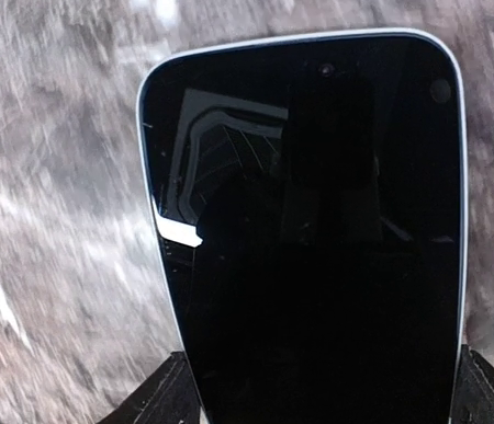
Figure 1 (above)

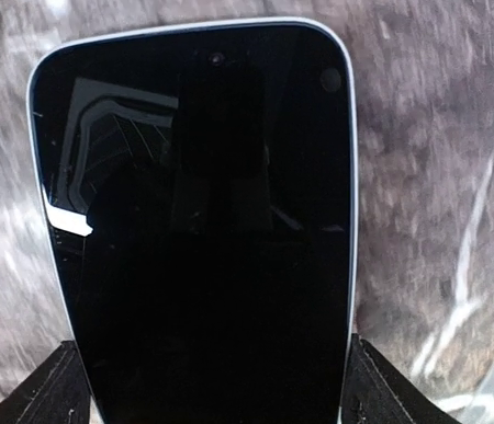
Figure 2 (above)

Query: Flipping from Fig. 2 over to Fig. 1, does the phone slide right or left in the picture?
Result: Right
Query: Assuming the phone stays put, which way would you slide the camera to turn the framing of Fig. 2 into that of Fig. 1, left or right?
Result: Left
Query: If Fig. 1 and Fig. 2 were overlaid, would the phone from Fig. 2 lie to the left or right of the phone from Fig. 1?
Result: Left
